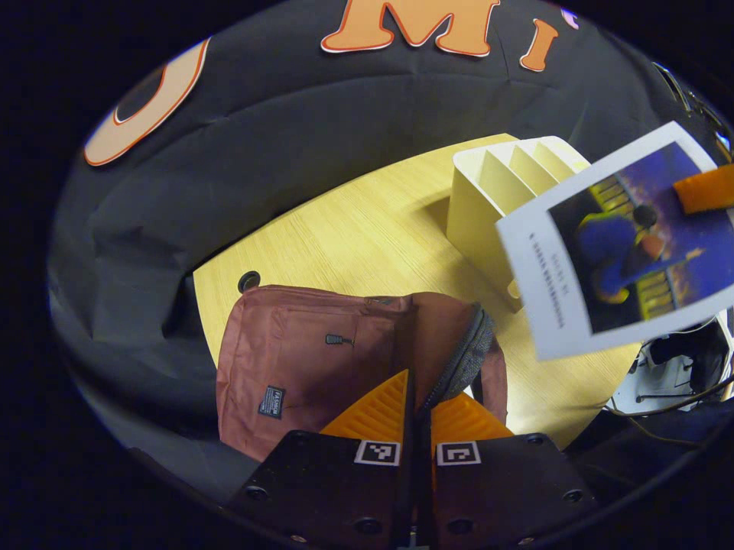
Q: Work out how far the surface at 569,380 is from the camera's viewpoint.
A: Roughly 28.2 cm
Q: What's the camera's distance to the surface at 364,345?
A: Roughly 31.9 cm
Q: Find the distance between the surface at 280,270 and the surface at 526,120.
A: Roughly 95.3 cm
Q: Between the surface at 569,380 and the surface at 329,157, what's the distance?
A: Roughly 67.8 cm
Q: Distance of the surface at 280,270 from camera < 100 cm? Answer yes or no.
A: Yes
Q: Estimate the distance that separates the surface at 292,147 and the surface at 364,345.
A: Roughly 39.9 cm
